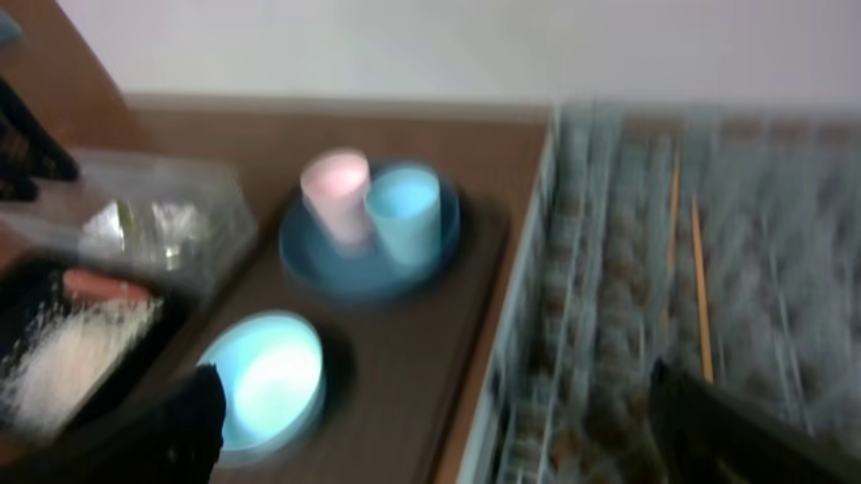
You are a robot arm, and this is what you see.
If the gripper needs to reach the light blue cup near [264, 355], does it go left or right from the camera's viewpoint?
left
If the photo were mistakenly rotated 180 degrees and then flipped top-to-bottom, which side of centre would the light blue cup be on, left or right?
right
